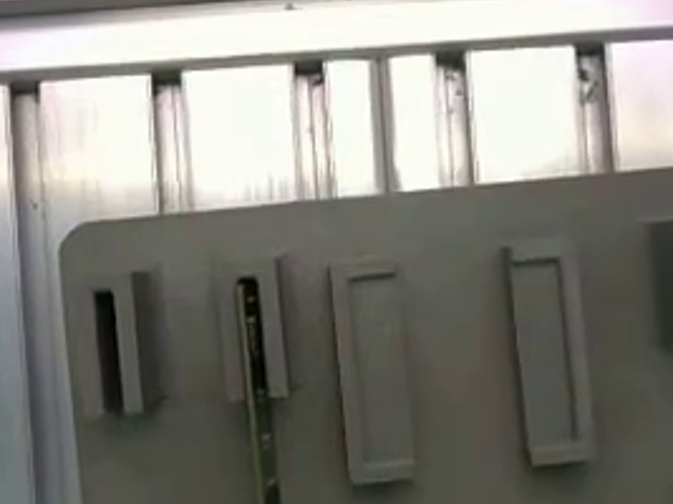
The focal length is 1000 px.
Query: Estimate depth: the spot at (369, 482). I need it in millimeters.
Result: 270 mm
Query: Tell me if the spot at (185, 134) is beyond 500 mm from the camera. Reply YES or NO.
Result: NO
Query: Can you tell how far the spot at (560, 442) is from the camera? I need it in millimeters.
Result: 261 mm
Query: what is distance between the spot at (580, 482) and the spot at (207, 412)
I need it in millimeters.
Result: 103 mm
Query: Distance of the spot at (207, 412) from the lens? I need it in millimeters.
Result: 270 mm
Query: How far does the spot at (11, 369) lie from the point of view of this shot? I need it in millimeters.
Result: 280 mm
Query: Say how far the spot at (316, 170) is from the spot at (185, 134). I need it in millimeters.
Result: 39 mm
Query: Estimate the distance that separates the spot at (369, 482) and the spot at (11, 369). I need it in millimeters.
Result: 105 mm
